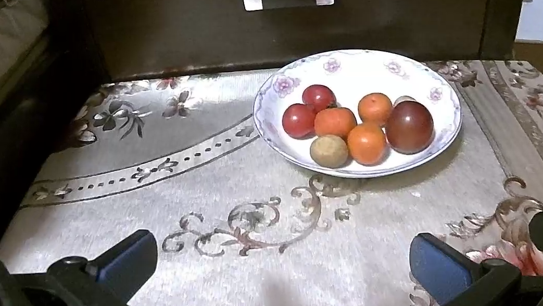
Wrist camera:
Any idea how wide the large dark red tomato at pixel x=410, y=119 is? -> 0.039 m
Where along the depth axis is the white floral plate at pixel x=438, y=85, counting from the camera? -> 0.337 m
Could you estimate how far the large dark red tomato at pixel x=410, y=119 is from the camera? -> 0.287 m
